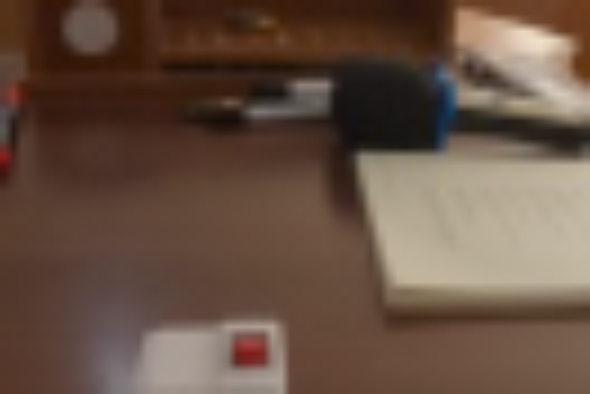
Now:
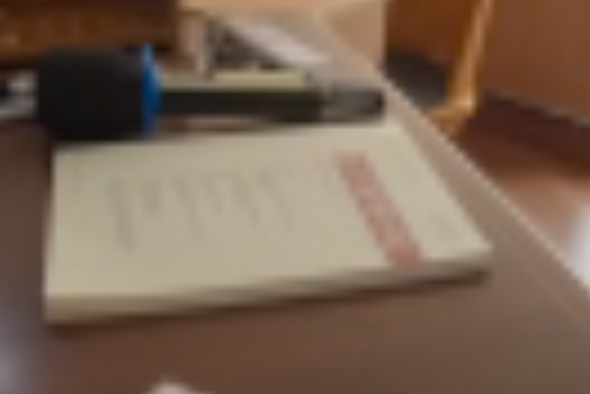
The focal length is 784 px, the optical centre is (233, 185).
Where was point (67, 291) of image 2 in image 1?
[409, 280]
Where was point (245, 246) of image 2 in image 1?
[558, 256]
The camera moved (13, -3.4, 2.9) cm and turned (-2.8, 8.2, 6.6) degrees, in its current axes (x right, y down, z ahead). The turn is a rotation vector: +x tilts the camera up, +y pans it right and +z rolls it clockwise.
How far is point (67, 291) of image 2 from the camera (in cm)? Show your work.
In image 1: (409, 280)
Lens distortion: small
Without the rotation = (409, 280) rotated by (2.8, -8.2, -6.6) degrees = (301, 226)
Parallax in x = 301 − 67 = 234 px
Pixels from centre = 301 − 233 = 68 px
Depth = (focal length × move right − pixels from centre × move ahead) / parallax = (784 × 13 − 68 × 2.9) / 234 = (10192 − 197.2) / 234 = 9994.8 / 234 = 42.7 cm
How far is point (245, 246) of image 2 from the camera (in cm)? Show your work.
In image 1: (558, 256)
Lens distortion: too large to triangulate
Depth by eye ≈ 45.3 cm
